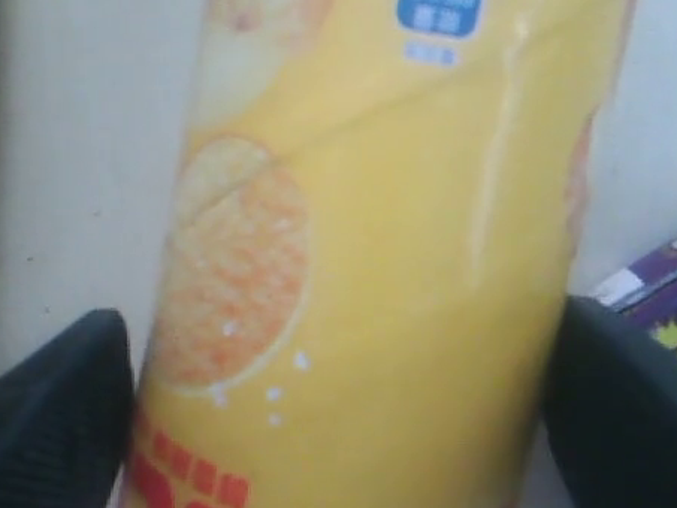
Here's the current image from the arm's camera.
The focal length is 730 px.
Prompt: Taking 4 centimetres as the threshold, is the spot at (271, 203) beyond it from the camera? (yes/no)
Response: Yes.

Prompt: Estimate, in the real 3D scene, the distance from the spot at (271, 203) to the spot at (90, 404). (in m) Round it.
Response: Approximately 0.04 metres.

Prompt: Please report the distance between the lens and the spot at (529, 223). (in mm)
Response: Somewhere near 96 millimetres.

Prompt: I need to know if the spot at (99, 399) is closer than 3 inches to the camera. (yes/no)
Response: No.

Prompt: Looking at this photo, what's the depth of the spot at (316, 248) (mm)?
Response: Close to 89 millimetres.

